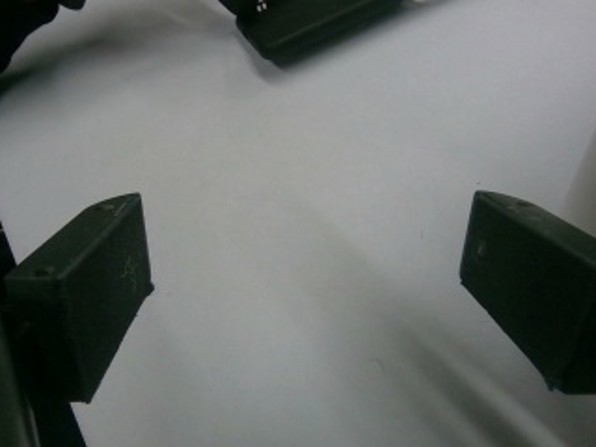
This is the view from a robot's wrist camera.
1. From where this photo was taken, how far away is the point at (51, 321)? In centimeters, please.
6.5
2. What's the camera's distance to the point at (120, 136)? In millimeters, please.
251
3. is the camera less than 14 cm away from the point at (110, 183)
no
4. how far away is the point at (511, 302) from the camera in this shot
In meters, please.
0.088
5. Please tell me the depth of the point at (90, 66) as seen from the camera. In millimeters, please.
311
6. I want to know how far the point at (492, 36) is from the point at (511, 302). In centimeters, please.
18.7
